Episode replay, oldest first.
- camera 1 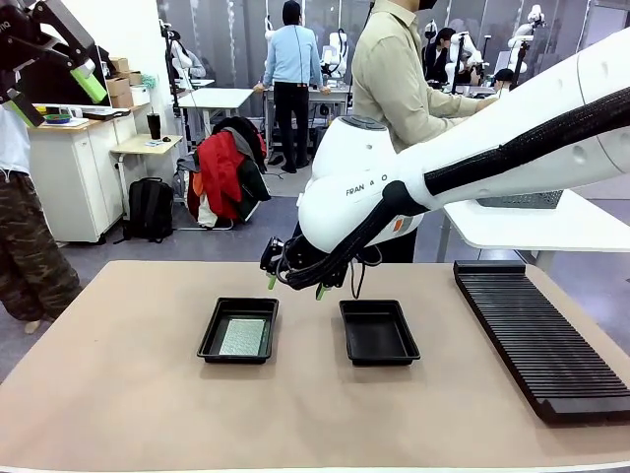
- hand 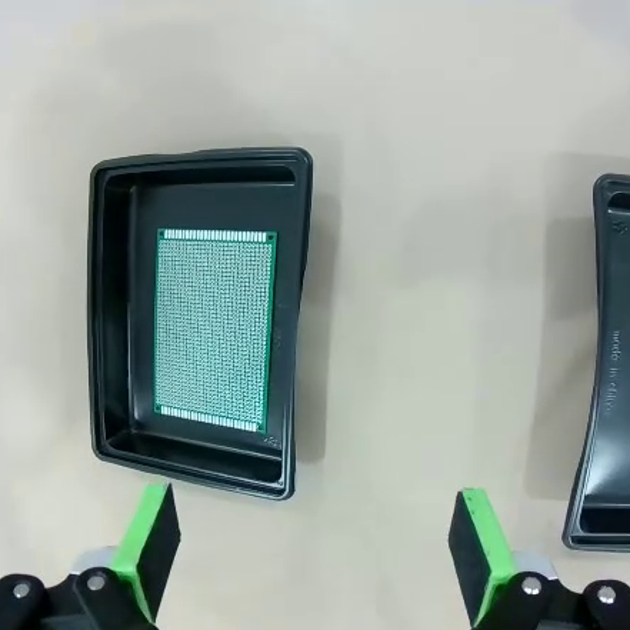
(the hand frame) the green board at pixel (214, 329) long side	119 millimetres
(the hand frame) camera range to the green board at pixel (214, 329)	304 millimetres
